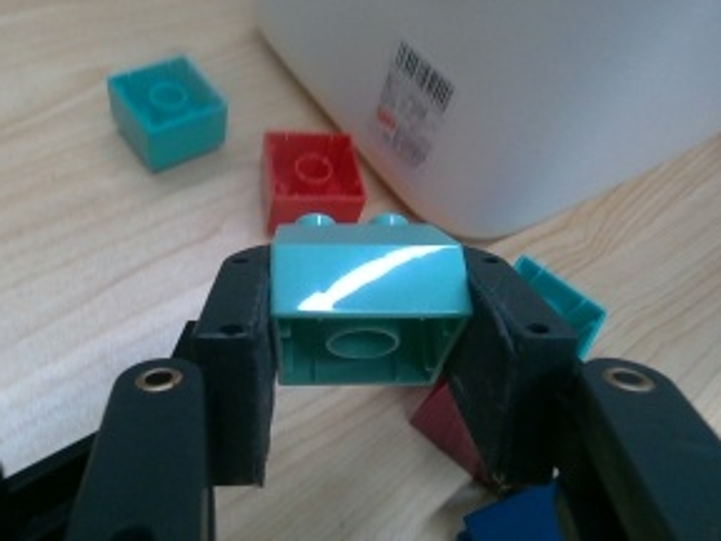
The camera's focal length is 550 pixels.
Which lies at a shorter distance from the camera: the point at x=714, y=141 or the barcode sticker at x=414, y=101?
The barcode sticker at x=414, y=101
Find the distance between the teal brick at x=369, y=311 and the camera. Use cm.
About 9.0cm
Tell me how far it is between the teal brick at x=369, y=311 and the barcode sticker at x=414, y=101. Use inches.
About 4.0in
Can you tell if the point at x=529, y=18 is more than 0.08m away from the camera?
Yes
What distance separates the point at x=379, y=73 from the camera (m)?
About 0.179m
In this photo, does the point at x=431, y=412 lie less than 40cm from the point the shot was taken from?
Yes
